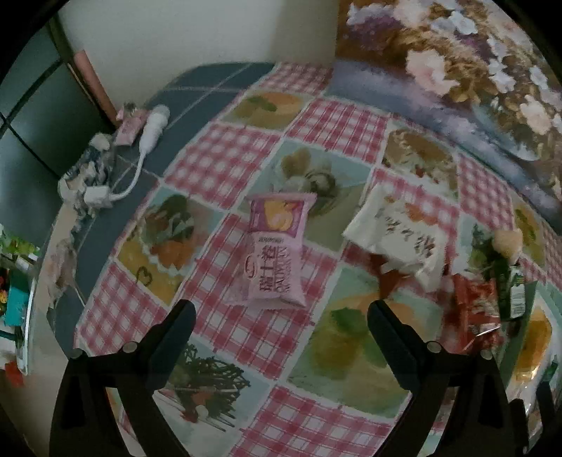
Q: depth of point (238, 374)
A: 16.2 cm.
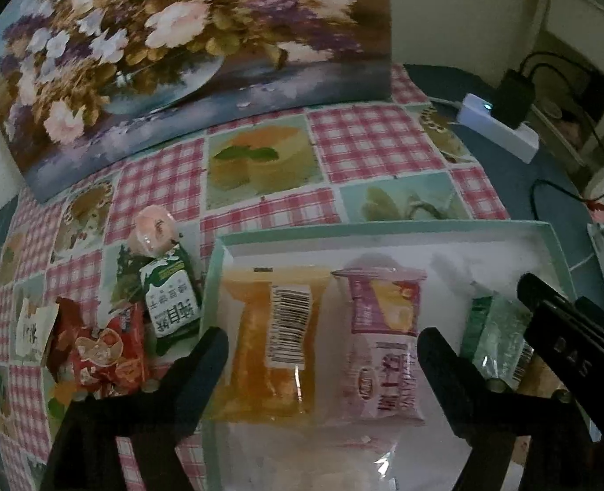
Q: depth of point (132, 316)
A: 18.5 cm.
